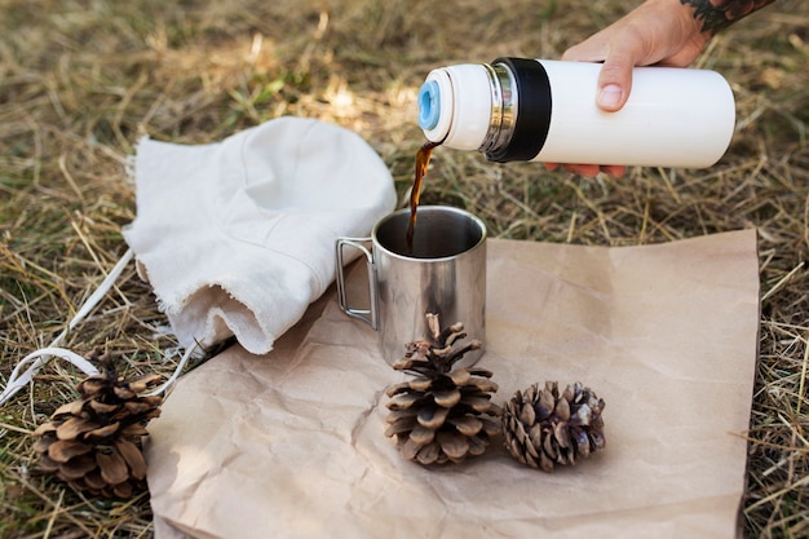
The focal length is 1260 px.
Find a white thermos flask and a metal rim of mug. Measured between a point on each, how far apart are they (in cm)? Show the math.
White thermos flask: at (574, 115), depth ≈ 86.9 cm
Metal rim of mug: at (428, 210), depth ≈ 91.6 cm
Gap in the image plane ≈ 11.8 cm
Depth gap = 91.6 - 86.9 = 4.7 cm
Total distance = sqrt(gap in the image plane^2 + depth gap^2) = sqrt(11.8^2 + 4.7^2) = 12.7 cm
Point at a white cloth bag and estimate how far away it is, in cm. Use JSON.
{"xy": [251, 224], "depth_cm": 98.0}
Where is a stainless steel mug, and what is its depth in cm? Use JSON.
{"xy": [421, 277], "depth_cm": 85.4}
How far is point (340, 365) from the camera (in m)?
0.91
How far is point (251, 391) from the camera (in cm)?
87.8
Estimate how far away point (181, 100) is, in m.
1.29
